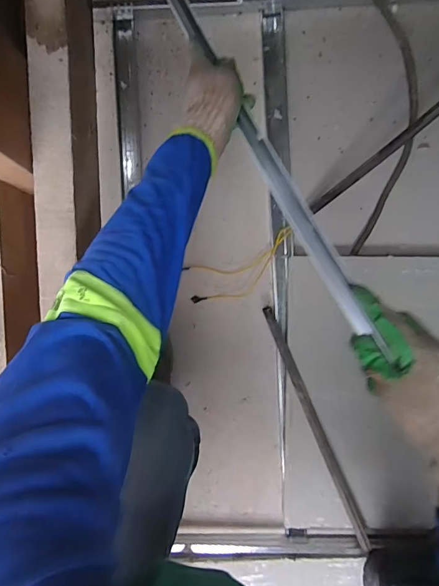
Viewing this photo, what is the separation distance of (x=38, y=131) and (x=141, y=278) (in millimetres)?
204

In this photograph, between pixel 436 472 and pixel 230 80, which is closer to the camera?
pixel 436 472

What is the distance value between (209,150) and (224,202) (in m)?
0.460

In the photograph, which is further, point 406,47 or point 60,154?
point 406,47

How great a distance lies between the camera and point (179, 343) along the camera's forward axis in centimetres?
90.5

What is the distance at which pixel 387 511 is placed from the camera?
91.6cm

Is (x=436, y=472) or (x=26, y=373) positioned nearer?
(x=26, y=373)

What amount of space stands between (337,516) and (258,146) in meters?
0.827

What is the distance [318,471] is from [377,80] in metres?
0.882

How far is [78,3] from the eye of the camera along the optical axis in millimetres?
439

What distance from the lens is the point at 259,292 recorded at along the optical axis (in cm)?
90.3

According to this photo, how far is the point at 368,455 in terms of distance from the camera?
939 millimetres

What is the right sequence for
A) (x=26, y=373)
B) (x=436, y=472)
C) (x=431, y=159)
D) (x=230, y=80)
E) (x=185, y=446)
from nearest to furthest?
(x=26, y=373), (x=436, y=472), (x=185, y=446), (x=230, y=80), (x=431, y=159)

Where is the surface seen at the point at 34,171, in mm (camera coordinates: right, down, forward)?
(-194, -127, 395)

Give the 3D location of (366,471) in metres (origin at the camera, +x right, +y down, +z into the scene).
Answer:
(0.333, 0.406, 0.944)

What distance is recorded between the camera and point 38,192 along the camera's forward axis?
1.291 feet

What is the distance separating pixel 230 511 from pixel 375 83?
1033mm

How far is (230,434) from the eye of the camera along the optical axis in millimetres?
940

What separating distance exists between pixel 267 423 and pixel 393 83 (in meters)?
0.821

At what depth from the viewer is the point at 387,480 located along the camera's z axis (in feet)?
3.012

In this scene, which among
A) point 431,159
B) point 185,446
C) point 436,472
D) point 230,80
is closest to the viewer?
point 436,472

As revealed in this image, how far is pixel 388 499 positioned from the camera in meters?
0.914

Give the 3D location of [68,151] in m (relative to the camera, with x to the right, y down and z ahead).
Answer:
(-0.157, -0.147, 0.394)
